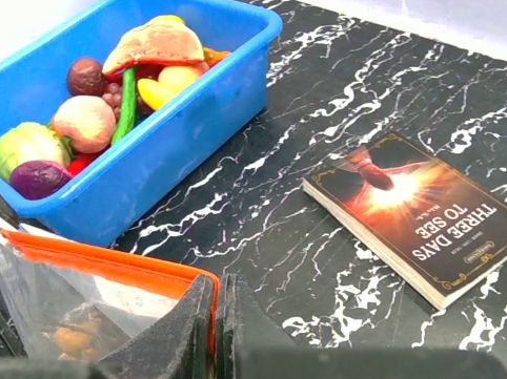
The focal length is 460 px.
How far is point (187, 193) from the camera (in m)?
0.575
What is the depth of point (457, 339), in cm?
40.4
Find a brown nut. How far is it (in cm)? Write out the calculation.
Position in the image: (86, 81)
Edge pixels: (67, 75), (103, 77)
Span in pixels = √((103 - 67)² + (77 - 75)²) = 36 px
Physical span ≈ 5.1 cm
Distance = focal length × physical span / span in pixels = 460 × 5.1 / 36 = 65.2 cm
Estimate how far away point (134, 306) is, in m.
0.178
